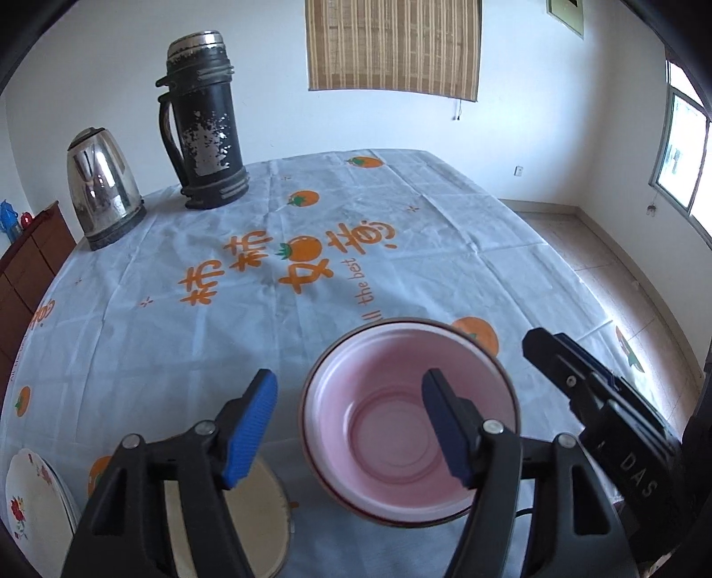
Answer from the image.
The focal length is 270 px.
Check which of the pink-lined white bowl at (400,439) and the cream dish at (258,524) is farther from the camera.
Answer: the pink-lined white bowl
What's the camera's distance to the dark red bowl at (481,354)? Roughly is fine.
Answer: 15 centimetres
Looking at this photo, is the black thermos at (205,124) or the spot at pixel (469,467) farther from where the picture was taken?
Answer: the black thermos at (205,124)
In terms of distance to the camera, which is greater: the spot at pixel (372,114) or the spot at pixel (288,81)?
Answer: the spot at pixel (372,114)
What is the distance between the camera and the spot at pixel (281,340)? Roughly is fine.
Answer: 24 centimetres
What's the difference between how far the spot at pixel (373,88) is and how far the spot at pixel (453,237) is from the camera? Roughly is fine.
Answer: 96 centimetres
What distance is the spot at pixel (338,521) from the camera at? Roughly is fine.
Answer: 14 centimetres
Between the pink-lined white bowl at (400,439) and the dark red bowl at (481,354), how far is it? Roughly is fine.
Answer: 8 centimetres
